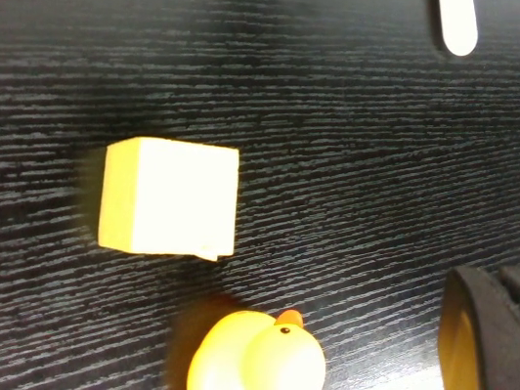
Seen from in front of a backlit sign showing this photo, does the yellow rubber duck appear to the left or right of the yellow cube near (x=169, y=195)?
right

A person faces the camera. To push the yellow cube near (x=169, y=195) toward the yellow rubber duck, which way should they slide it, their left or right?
left

